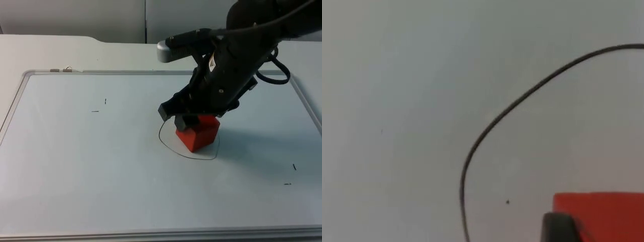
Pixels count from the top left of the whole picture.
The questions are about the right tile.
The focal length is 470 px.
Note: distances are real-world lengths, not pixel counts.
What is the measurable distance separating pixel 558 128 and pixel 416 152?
4.7 cm

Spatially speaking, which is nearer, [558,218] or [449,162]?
[558,218]

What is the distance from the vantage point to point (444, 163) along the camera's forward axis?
0.509 ft

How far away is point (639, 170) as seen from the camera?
0.501ft

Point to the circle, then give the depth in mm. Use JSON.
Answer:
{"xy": [500, 116], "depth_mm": 154}

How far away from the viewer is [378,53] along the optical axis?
15.7cm

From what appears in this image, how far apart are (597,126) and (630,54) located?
2.6 cm

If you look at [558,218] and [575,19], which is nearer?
[558,218]

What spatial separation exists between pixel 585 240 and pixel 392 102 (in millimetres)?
82

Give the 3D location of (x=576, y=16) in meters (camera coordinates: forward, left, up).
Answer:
(0.155, -0.031, 0.034)

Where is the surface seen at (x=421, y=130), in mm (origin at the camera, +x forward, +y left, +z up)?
(156, 20, -3)

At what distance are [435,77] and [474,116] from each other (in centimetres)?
1.8

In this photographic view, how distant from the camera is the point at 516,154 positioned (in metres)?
0.15

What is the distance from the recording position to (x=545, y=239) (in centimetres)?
10.2

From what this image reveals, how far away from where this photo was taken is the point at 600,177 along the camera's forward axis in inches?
6.02

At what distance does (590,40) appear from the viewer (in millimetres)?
154

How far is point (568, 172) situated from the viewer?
6.03 inches
